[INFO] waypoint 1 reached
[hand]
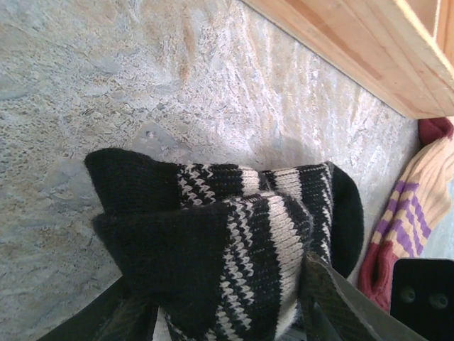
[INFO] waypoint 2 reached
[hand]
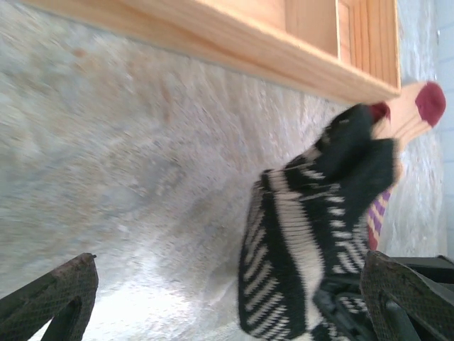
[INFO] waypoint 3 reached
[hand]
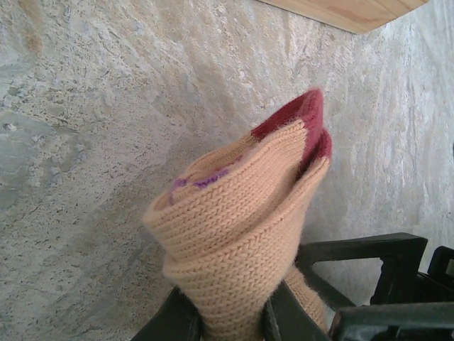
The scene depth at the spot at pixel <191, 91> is 0.127 metres.
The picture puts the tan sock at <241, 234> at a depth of 0.059 metres.
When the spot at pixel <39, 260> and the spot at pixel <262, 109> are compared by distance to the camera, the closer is the spot at pixel <39, 260>.
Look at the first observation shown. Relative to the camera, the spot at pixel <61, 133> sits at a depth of 0.087 metres.
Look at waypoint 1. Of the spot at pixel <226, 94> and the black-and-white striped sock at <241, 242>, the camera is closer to the black-and-white striped sock at <241, 242>.
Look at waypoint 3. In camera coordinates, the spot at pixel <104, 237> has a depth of 0.101 metres.
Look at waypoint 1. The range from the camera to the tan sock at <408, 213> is 0.225 metres.
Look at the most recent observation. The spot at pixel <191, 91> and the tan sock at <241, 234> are 0.086 metres apart.
